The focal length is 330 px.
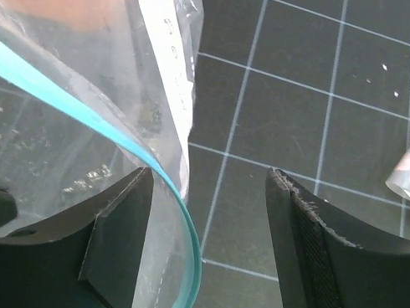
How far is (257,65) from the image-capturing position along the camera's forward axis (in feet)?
1.24

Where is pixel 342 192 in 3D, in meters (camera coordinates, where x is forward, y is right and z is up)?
(0.353, 0.150, -0.041)

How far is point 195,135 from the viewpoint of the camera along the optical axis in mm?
347

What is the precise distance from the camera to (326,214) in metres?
0.09

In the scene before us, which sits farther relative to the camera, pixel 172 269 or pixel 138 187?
pixel 172 269

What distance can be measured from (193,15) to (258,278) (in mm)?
295

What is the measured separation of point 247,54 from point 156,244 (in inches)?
9.14

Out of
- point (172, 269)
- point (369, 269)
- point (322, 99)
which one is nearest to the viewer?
point (369, 269)

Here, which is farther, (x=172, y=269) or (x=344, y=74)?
(x=344, y=74)

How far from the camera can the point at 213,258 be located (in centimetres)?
32.0

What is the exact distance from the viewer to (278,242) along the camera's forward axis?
12.6 centimetres

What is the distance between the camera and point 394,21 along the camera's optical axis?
1.384ft

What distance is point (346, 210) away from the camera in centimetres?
34.9

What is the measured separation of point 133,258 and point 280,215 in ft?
0.18

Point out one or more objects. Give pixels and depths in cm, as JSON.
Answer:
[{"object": "zip-top bag", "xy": [38, 127], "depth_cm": 32.8}]

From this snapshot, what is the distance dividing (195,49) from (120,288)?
30.8 cm

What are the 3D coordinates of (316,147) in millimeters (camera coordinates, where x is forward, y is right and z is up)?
(362, 125, 7)

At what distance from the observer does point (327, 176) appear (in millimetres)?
355
